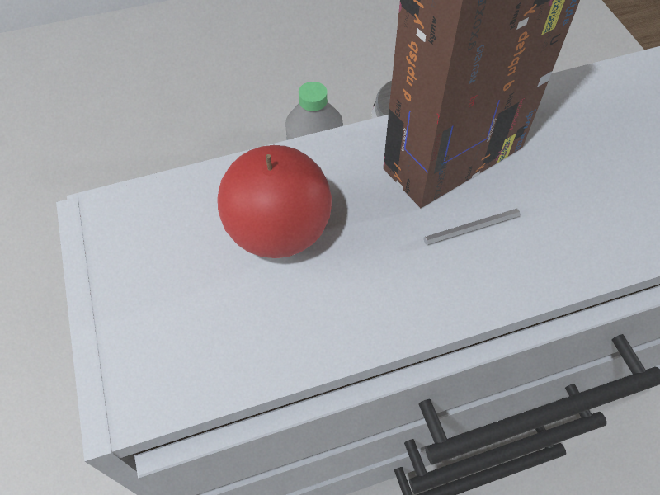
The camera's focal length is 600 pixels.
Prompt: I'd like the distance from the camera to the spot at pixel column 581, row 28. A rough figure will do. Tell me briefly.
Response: Roughly 91 centimetres.

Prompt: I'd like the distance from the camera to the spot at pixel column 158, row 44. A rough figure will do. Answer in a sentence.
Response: It's 90 centimetres away.

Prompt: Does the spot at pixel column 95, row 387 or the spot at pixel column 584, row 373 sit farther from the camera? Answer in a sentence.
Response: I'd go with the spot at pixel column 584, row 373.

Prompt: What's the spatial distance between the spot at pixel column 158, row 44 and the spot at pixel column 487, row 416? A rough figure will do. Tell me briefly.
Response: About 72 centimetres.

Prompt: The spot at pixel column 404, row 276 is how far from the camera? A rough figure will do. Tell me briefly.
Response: About 35 centimetres.

